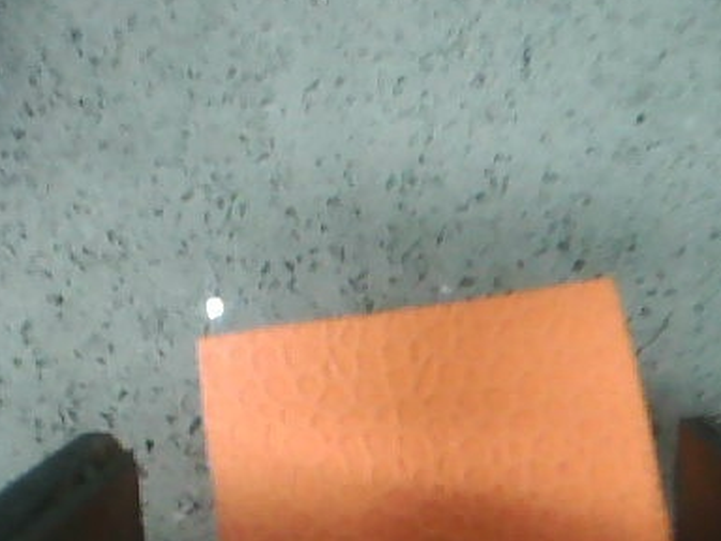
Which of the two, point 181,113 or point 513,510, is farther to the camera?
point 181,113

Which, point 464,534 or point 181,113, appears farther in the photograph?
point 181,113

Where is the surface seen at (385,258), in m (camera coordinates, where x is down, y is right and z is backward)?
(-0.003, 0.005, -0.197)

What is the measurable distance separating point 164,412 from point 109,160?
5.7 centimetres

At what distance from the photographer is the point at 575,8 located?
215 mm

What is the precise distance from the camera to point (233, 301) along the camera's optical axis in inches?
7.64

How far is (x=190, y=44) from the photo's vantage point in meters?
0.214

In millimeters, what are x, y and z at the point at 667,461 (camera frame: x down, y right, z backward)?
(38, 61, -182)

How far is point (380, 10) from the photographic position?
0.710 feet

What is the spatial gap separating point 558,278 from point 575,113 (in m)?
0.040

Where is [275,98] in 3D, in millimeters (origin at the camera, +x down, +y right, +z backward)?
(-39, -19, -209)

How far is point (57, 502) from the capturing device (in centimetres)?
9.5

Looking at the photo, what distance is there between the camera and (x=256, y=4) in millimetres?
217

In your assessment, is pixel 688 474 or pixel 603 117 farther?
pixel 603 117

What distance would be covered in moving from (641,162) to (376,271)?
0.064 meters

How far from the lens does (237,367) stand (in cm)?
12.7

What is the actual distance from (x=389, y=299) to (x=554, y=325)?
0.069m

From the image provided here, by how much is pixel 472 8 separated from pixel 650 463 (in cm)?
12.9

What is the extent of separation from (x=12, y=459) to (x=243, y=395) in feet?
0.267

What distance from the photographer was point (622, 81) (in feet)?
0.686

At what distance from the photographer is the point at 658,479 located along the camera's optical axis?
121mm
